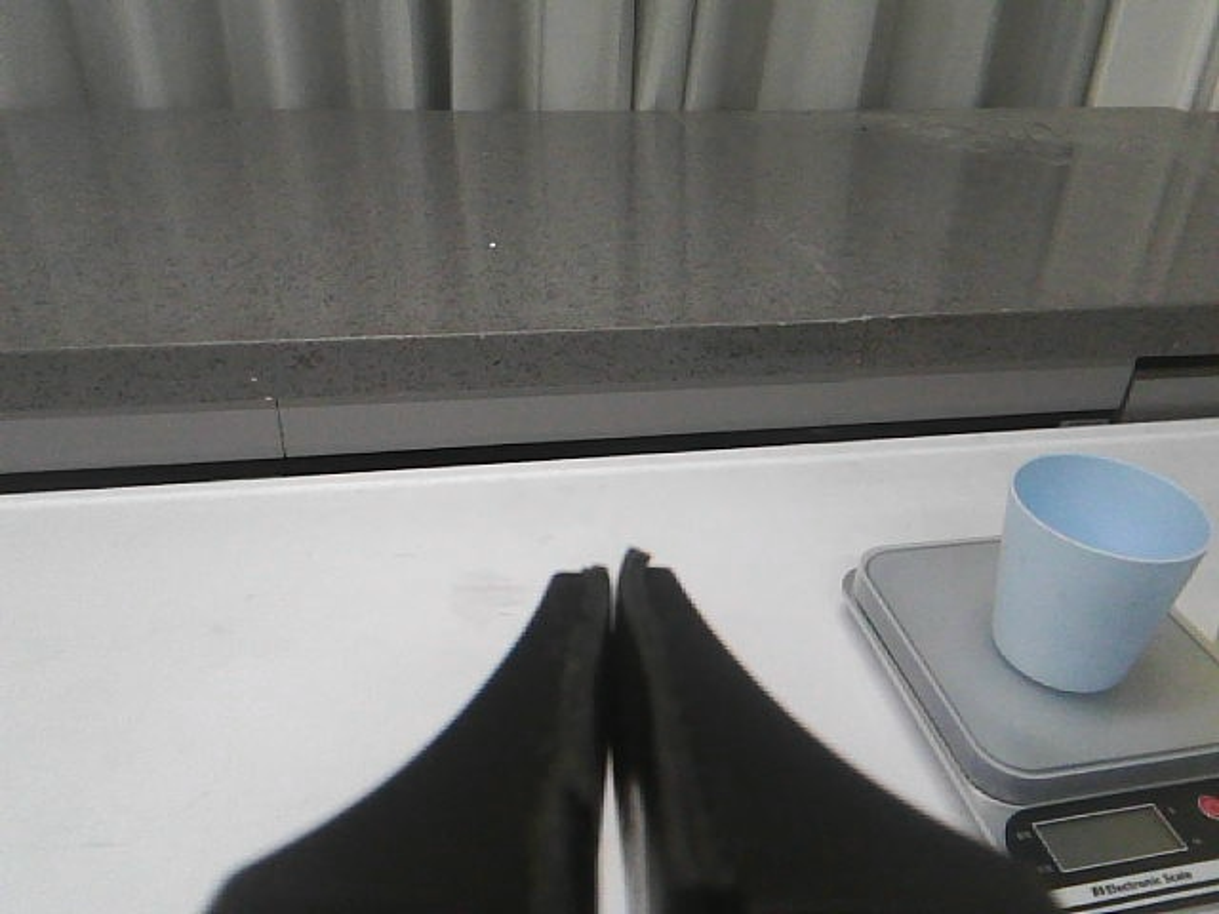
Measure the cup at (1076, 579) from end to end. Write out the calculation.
True size ≈ 10.0 cm
Opposite edges: (1029, 674), (1133, 465)
Size in the image = √((1133 − 1029)² + (674 − 465)²) = 233 px
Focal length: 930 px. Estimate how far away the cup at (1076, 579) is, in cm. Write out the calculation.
Distance = focal length × true size / size in the image = 930 × 10.0 / 233 = 39.9 cm
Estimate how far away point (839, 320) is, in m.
0.593
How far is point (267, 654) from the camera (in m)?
0.461
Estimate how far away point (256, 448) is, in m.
0.583
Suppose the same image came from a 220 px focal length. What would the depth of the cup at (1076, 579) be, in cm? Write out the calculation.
Distance = focal length × true size / size in the image = 220 × 10.0 / 233 = 9.4 cm
